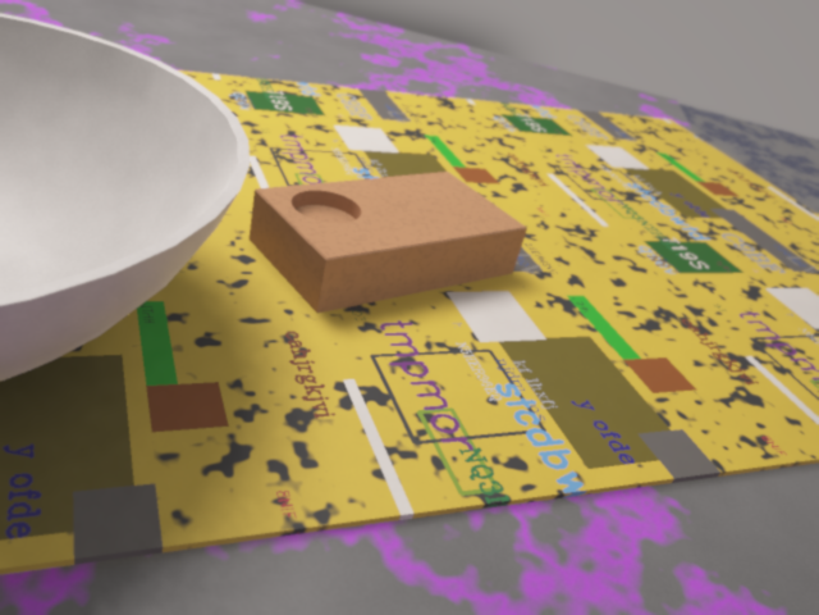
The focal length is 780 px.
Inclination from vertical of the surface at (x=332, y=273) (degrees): 0 deg
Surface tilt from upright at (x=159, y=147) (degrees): 31 deg
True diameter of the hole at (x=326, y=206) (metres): 0.024 meters
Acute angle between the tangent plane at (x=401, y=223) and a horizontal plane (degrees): 0 deg
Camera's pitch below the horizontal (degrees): 32 deg
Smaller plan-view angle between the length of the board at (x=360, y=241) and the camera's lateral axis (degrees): 36 deg
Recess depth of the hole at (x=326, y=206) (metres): 0.006 meters
